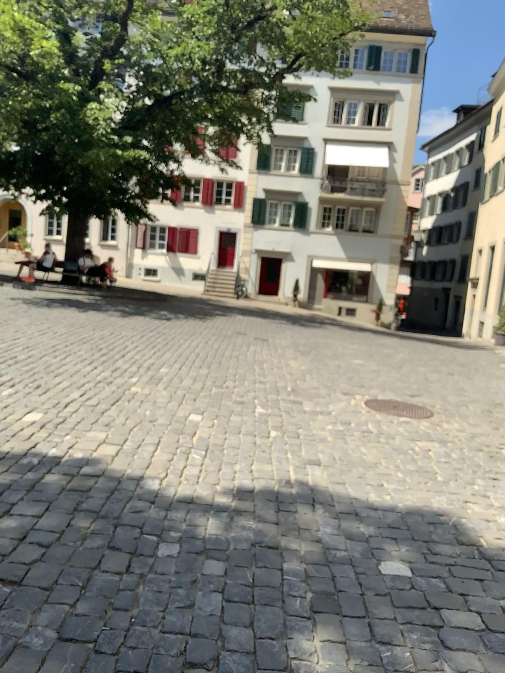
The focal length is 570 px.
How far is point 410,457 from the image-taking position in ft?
15.4

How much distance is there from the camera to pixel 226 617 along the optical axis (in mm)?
2418

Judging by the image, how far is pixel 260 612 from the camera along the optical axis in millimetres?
2477

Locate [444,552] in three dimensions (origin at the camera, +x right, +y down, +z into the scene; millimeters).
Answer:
(1076, 1226, 3199)

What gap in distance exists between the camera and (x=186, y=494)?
3596 mm

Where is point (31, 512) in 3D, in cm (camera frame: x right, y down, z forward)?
(-122, 98, 312)

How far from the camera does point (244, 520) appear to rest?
10.9 ft

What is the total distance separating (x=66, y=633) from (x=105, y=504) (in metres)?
1.13

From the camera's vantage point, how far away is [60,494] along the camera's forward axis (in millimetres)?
3375

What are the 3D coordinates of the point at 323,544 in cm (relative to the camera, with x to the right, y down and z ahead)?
(39, 116, 315)

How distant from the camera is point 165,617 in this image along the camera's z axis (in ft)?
7.79

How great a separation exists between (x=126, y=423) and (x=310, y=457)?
1571mm

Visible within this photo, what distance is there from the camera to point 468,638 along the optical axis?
245 cm

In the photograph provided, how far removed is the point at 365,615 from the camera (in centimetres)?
256

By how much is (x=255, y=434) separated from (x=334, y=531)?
1667mm

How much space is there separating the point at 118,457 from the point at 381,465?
2020 millimetres
